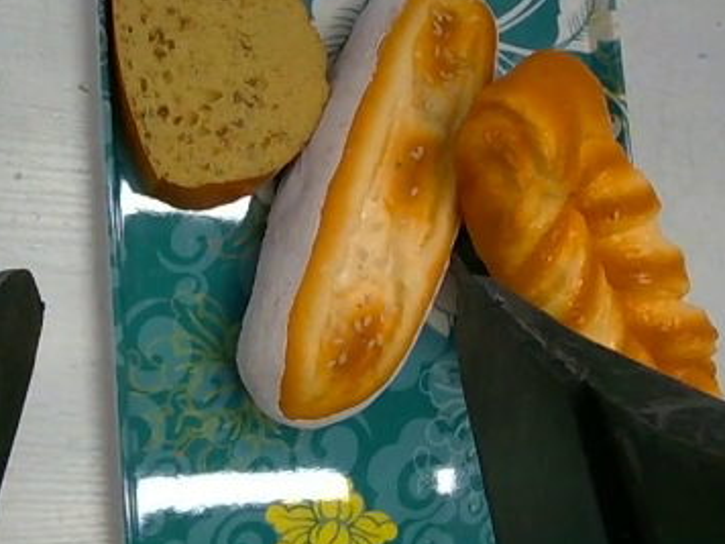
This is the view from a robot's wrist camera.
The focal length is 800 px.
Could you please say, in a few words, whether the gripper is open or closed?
It is open.
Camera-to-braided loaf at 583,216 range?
0.334 metres
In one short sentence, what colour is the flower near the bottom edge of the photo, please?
The flower is yellow.
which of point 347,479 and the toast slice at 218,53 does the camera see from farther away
point 347,479
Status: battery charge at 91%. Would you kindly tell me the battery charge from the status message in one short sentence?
The battery charge is 91%.
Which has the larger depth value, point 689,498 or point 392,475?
point 392,475
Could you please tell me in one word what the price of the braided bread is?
Unknown
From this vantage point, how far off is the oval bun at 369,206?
0.307 metres
